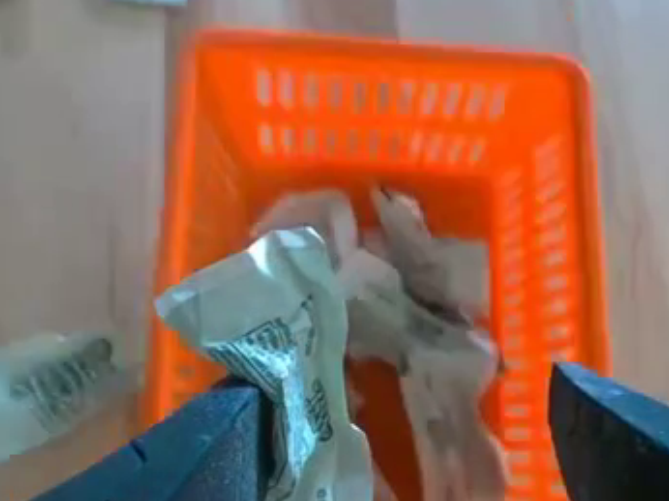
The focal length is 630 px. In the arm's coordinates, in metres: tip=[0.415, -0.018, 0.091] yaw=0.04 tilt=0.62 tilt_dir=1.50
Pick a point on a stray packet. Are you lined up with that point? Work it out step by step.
Stray packet: pixel (254, 308)
Spot straight below the gripper: (367, 416)
Error right in the picture: about -0.028 m
Error up in the picture: about 0.010 m
Picture right, in the arm's axes = (cos(yaw), sin(yaw)) = (cos(0.04), sin(0.04)) = (0.999, 0.040)
Picture up, in the arm's axes = (-sin(yaw), cos(yaw)) = (-0.040, 0.999)
Move = error right * picture right + error up * picture up = -0.028 * (0.999, 0.040) + 0.010 * (-0.040, 0.999) = (-0.028, 0.009) m
Target = tip + move = (0.415, -0.018) + (-0.028, 0.009) = (0.387, -0.009) m
Distance to move = sqrt((-0.028)^2 + 0.009^2) = 0.029 m
Lined up (within 0.02 m)? 0.029 >= 0.02, so no
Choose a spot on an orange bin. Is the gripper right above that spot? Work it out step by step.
Orange bin: pixel (455, 124)
Spot straight below the gripper: (367, 416)
Error right in the picture: about 0.026 m
Error up in the picture: about 0.089 m
Picture right, in the arm's axes = (cos(yaw), sin(yaw)) = (cos(0.04), sin(0.04)) = (0.999, 0.040)
Picture up, in the arm's axes = (-sin(yaw), cos(yaw)) = (-0.040, 0.999)
Move = error right * picture right + error up * picture up = 0.026 * (0.999, 0.040) + 0.089 * (-0.040, 0.999) = (0.022, 0.090) m
Target = tip + move = (0.415, -0.018) + (0.022, 0.090) = (0.437, 0.072) m
Distance to move = sqrt(0.022^2 + 0.090^2) = 0.093 m
Lined up (within 0.02 m)? 0.093 >= 0.02, so no
